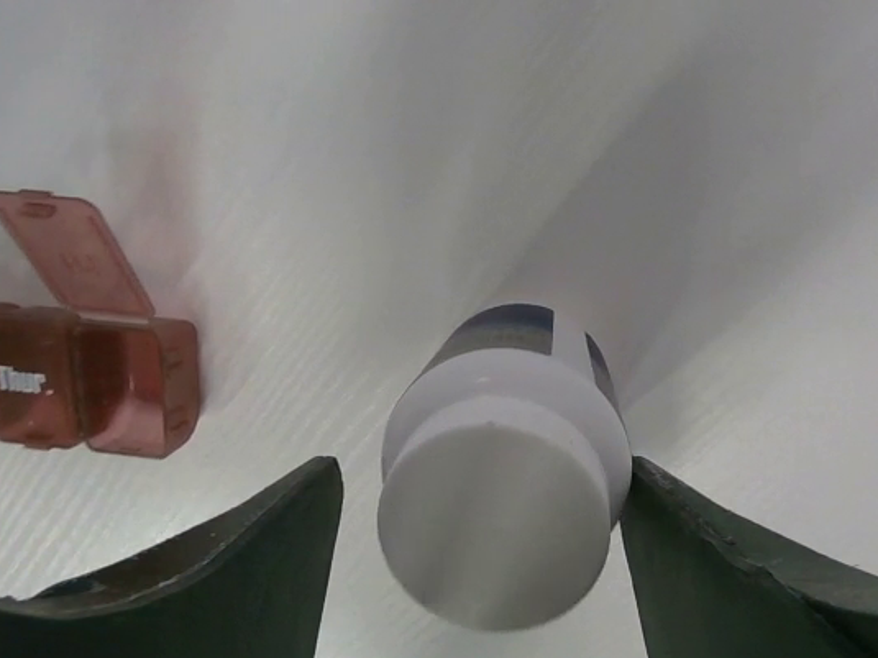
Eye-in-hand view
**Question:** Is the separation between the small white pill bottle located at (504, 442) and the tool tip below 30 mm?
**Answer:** No

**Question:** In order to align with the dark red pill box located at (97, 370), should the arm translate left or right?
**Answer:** Left

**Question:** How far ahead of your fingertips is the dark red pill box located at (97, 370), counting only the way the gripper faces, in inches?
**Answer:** 1.5 in

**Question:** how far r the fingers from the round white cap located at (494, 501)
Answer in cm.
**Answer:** 4.4 cm

